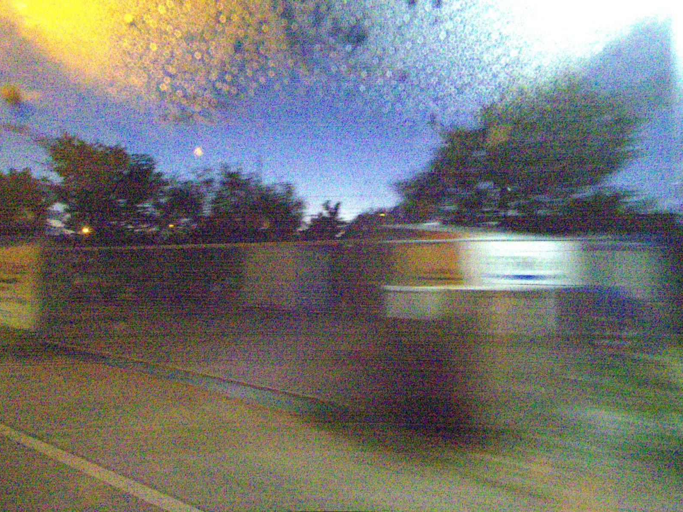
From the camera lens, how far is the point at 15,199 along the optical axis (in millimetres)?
32887

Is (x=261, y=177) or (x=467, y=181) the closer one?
(x=467, y=181)

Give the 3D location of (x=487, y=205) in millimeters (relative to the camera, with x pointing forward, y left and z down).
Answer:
(16874, -5805, -1925)

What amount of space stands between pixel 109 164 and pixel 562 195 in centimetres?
2393

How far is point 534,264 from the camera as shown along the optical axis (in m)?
6.43

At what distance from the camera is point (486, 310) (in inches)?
146

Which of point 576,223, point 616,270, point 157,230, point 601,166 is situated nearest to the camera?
point 616,270

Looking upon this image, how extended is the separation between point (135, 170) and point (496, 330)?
29889 mm

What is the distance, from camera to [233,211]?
22203mm

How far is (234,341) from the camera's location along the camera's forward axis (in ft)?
29.9

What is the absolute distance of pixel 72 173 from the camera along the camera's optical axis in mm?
27836

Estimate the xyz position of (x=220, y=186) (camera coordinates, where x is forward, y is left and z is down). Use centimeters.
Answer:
(2424, 703, -387)

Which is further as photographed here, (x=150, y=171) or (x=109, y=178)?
(x=150, y=171)

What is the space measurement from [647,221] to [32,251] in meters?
16.5

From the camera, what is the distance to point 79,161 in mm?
25203

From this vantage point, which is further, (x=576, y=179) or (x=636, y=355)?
(x=576, y=179)

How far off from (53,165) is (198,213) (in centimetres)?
1069

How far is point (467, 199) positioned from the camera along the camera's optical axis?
1764 cm

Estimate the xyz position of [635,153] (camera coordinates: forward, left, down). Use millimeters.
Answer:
(12910, -8826, -2950)

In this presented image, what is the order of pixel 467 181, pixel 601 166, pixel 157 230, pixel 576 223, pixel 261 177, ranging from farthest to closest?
1. pixel 157 230
2. pixel 261 177
3. pixel 467 181
4. pixel 576 223
5. pixel 601 166

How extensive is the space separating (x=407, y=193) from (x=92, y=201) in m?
19.6

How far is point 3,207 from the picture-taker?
114 ft

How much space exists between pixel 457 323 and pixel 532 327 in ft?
2.44
